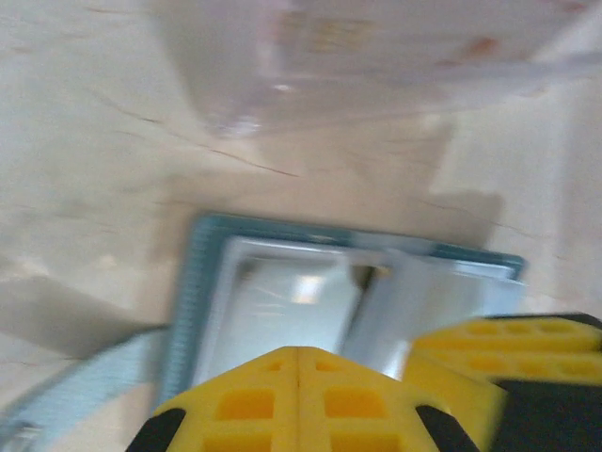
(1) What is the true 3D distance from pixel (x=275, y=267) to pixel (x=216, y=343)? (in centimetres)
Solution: approx 3.2 centimetres
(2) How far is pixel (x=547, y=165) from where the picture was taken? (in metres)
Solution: Around 0.173 metres.
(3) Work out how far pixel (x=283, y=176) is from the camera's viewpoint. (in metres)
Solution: That's 0.117 metres.
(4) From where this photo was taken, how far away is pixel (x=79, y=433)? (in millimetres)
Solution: Close to 122 millimetres.
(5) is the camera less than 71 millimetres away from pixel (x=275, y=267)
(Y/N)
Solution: N
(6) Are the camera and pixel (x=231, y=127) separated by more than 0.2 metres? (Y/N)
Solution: N
